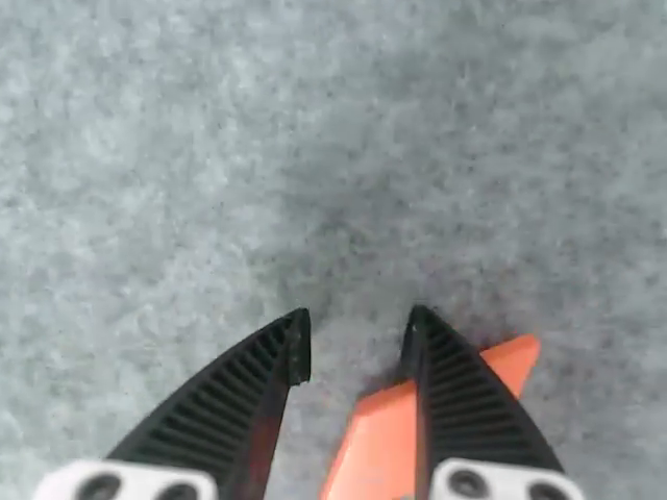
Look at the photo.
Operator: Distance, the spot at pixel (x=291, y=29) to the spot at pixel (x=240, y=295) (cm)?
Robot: 6.5 centimeters
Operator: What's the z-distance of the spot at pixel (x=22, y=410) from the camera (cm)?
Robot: 13.9 centimeters
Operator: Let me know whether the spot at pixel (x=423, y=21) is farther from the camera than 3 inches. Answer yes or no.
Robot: Yes
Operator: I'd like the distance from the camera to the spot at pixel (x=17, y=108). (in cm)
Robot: 11.7 centimeters
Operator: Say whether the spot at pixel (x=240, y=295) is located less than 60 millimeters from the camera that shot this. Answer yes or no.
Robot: No
